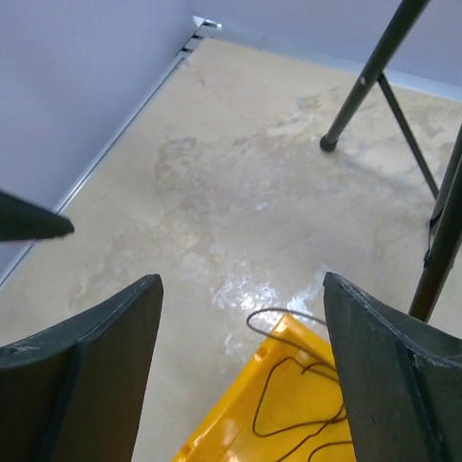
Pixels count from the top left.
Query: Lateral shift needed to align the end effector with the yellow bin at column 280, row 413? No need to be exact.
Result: Best guess: 0.03 m right.
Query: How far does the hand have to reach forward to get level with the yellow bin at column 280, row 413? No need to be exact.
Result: I'd say 0.01 m.
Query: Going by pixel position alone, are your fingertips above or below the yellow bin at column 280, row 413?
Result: In the photo, the fingertips are above the yellow bin at column 280, row 413.
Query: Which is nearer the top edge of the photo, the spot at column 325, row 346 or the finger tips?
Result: The finger tips are closer to the top edge than the spot at column 325, row 346.
